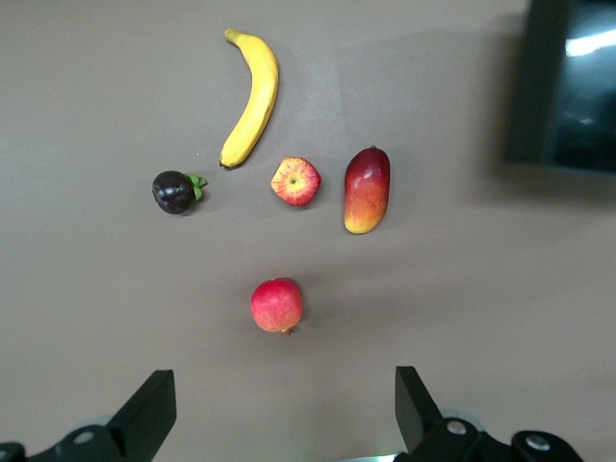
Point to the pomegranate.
(277, 304)
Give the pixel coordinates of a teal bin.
This photo doesn't show any teal bin.
